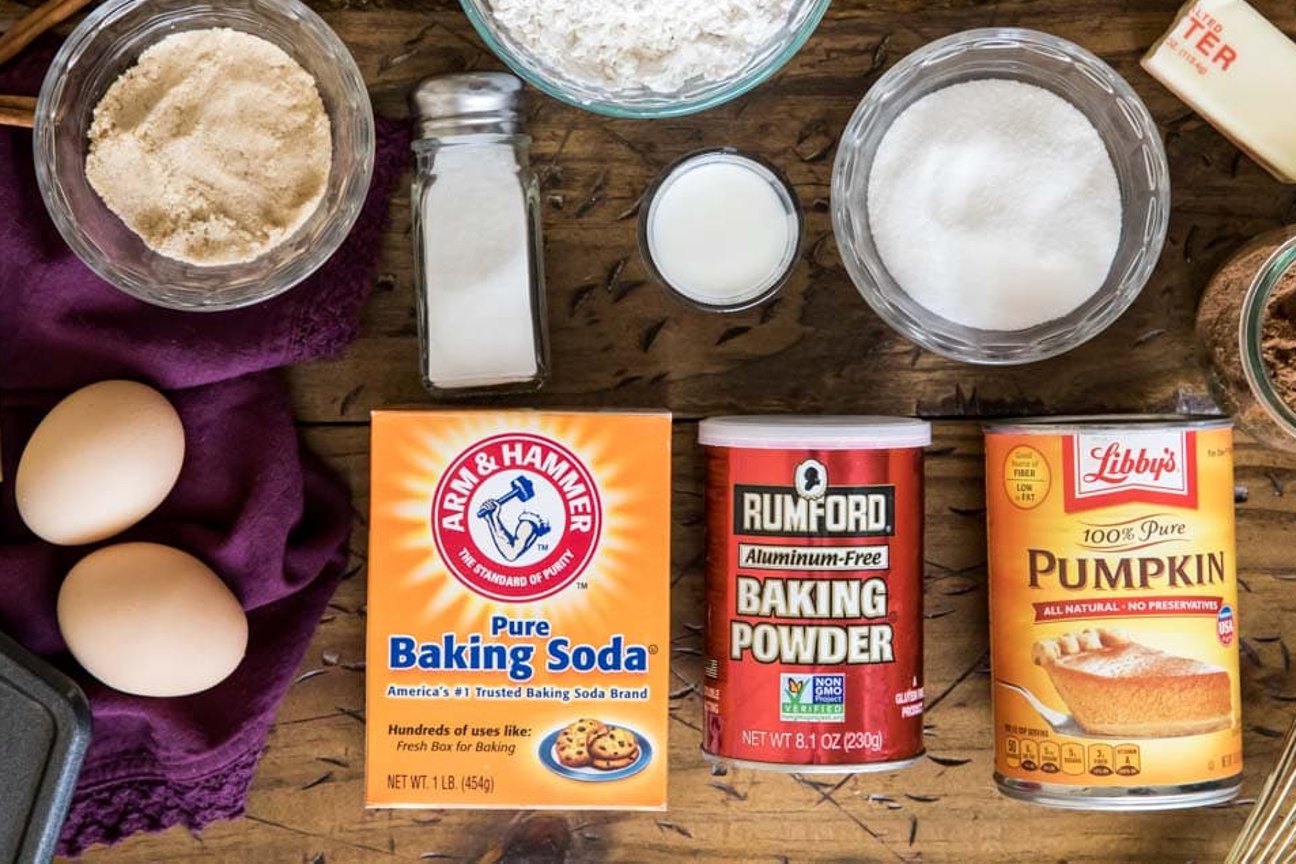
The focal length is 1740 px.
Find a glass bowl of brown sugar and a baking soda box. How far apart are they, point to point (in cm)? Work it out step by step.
Glass bowl of brown sugar: pixel (121, 60), depth ≈ 54.0 cm
Baking soda box: pixel (517, 610), depth ≈ 51.6 cm
Gap in the image plane ≈ 20.9 cm
Depth gap = 54.0 - 51.6 = 2.4 cm
Distance = √(gap in the image plane² + depth gap²) = √(20.9² + 2.4²) = 21.0 cm
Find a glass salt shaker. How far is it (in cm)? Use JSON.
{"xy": [475, 240], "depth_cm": 53.3}
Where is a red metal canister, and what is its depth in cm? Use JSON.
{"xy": [815, 591], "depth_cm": 50.5}
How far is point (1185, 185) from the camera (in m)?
0.558
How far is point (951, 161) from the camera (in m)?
0.531
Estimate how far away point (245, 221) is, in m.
0.522
